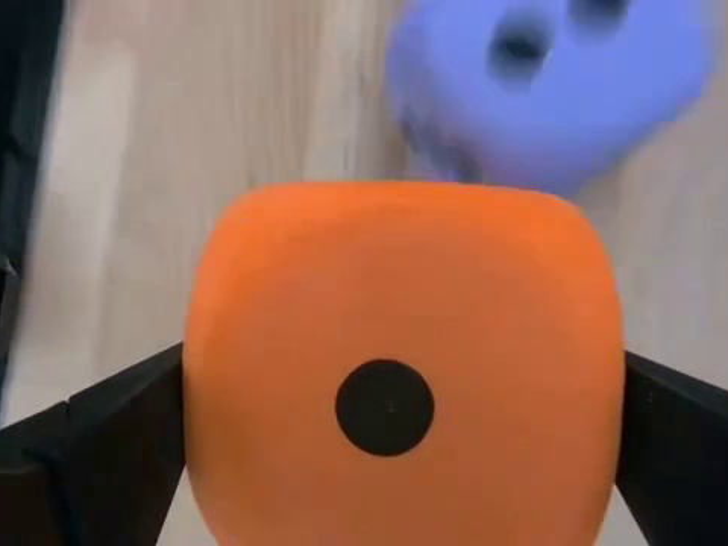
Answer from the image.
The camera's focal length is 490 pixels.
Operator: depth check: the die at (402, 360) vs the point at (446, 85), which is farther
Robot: The point at (446, 85) is further away.
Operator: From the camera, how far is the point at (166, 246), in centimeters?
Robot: That's 23.4 centimeters.
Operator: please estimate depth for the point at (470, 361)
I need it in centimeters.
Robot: It's 7.6 centimeters away.
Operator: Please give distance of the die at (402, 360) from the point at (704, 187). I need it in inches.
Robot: That's roughly 7.8 inches.
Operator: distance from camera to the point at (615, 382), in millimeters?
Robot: I'd say 80 millimeters.
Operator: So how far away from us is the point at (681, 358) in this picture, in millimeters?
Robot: Estimated at 204 millimeters.
